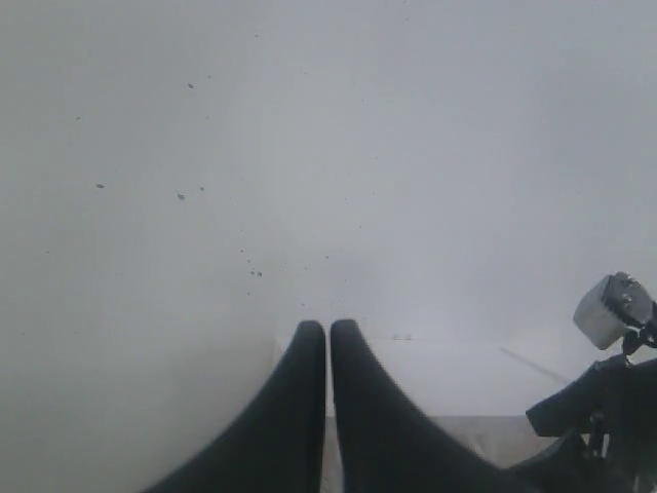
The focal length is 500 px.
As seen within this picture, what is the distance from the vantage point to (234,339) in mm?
628

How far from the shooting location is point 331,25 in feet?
1.945

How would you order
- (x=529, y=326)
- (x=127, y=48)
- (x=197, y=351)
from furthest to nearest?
1. (x=529, y=326)
2. (x=197, y=351)
3. (x=127, y=48)

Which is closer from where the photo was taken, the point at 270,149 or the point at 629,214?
the point at 270,149

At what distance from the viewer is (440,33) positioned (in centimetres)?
61.5

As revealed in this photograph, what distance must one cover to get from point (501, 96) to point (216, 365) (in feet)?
1.605

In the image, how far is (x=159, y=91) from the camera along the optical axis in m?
0.573

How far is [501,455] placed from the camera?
474mm

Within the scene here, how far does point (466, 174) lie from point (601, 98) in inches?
8.07

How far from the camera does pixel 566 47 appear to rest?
0.646 metres

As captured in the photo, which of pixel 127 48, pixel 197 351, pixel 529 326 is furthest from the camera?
pixel 529 326

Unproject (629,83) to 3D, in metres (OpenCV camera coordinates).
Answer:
(0.397, -0.183, 0.668)

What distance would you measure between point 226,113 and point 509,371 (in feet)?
1.471

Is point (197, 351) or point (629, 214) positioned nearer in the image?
point (197, 351)

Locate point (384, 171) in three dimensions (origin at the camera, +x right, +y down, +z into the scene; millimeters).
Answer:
(72, -66, 628)

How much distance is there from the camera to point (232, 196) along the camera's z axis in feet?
1.981

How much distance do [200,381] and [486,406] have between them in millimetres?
336

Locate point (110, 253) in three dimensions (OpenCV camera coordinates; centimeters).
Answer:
(-25.0, 3.4, 58.7)

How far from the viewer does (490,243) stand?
26.12 inches

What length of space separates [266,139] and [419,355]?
32.1cm

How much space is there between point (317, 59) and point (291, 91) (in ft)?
0.162

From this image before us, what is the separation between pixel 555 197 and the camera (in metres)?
0.670

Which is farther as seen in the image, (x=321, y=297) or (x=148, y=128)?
(x=321, y=297)
